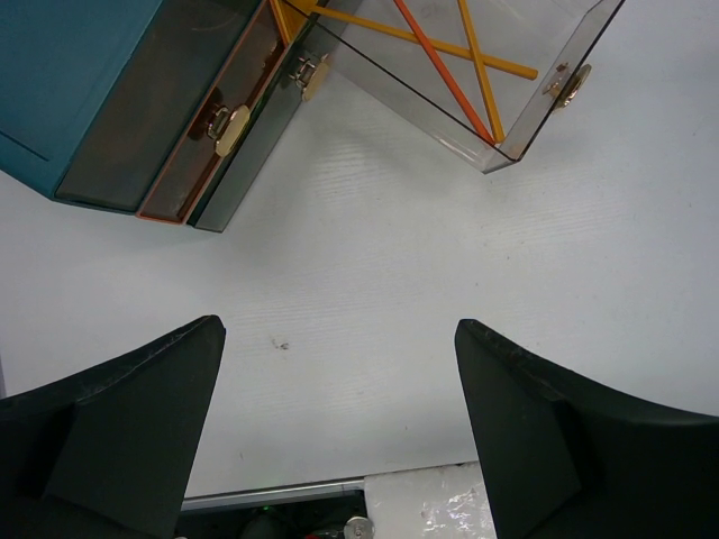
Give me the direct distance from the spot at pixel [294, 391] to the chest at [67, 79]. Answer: 12.5 inches
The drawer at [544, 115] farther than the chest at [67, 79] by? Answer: 4.4 inches
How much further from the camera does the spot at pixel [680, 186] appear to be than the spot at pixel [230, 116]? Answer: 4.9 inches
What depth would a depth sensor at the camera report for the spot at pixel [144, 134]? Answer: 8.9 inches
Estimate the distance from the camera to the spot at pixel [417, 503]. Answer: 16.8 inches
